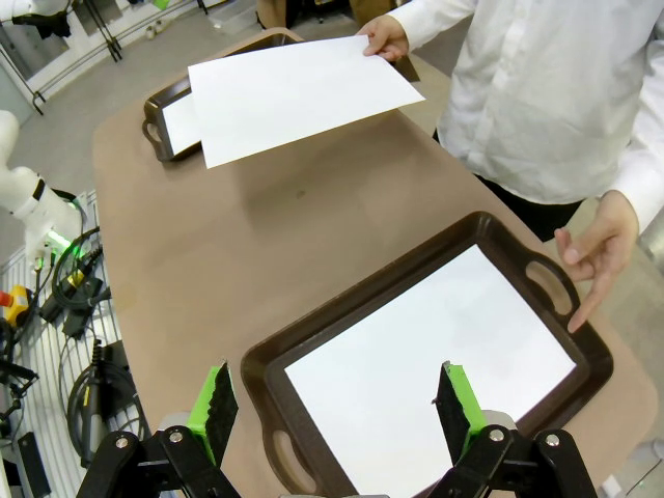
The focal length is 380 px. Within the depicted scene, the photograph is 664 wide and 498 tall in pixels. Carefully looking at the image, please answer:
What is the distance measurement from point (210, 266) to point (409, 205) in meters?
0.310

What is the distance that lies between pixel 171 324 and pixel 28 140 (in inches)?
150.09

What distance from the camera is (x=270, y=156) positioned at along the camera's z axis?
0.633m

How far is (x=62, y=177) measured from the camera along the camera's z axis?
7.261ft

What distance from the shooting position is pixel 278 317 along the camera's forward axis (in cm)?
48.5

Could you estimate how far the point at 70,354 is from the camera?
26.18 inches

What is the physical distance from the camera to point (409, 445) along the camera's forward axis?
0.376 meters

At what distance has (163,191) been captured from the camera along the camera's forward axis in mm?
643

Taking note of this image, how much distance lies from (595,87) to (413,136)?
31.3 centimetres

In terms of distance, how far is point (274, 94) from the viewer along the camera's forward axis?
0.471 metres

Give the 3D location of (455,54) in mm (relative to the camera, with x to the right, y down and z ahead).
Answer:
(788, -1318, 2095)

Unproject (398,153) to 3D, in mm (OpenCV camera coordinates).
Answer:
(105, -171, 591)

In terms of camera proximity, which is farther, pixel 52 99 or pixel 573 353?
pixel 52 99

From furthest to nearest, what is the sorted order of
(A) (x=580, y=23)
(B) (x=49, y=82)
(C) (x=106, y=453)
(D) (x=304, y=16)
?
1. (B) (x=49, y=82)
2. (D) (x=304, y=16)
3. (A) (x=580, y=23)
4. (C) (x=106, y=453)

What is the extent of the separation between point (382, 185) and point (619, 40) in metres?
0.423

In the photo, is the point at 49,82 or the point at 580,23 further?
the point at 49,82

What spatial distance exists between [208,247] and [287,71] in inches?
11.60

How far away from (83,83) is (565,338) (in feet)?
14.321

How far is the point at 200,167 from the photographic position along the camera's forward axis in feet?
2.145

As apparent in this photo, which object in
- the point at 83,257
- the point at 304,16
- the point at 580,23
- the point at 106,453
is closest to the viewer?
the point at 106,453

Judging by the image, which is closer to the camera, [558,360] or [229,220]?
[558,360]

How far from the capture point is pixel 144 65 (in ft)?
9.200

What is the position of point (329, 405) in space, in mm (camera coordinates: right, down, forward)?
(-6, 172, 414)
